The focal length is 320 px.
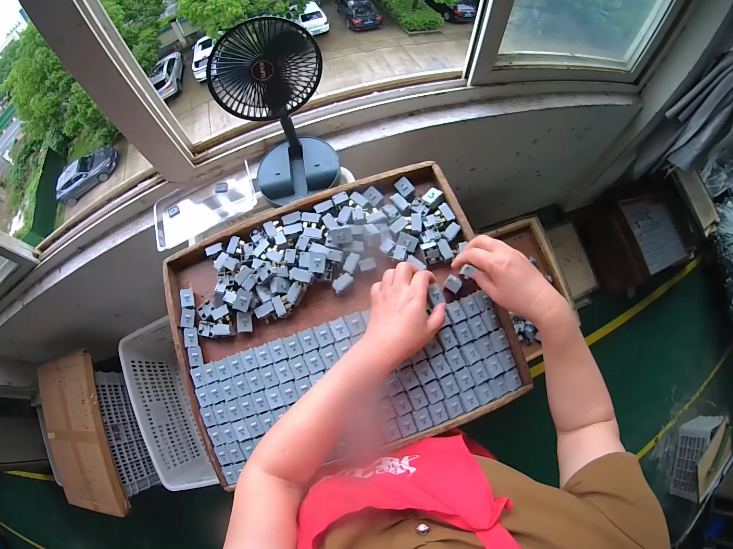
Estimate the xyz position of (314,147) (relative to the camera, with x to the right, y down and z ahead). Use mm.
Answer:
(-104, -255, 604)

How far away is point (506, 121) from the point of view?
706 millimetres

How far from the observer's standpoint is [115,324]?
1.010 meters

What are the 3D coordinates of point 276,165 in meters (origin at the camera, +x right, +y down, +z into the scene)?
(-0.177, -0.216, 0.592)

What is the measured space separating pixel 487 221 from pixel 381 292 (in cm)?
106.1

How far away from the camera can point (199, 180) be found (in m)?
0.609

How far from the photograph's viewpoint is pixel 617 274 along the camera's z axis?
1.347 metres

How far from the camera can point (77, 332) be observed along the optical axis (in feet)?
2.582

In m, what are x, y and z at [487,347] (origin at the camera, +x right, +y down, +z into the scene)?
(0.174, 0.104, 0.430)

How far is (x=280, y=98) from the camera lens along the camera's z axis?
483mm

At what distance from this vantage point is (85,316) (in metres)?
0.821

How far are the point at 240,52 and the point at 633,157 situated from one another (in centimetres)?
149.9

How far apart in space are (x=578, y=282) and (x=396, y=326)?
1532 millimetres

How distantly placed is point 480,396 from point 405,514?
0.746ft

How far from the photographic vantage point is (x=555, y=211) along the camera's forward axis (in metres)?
1.636

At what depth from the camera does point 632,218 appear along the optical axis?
1.214 m
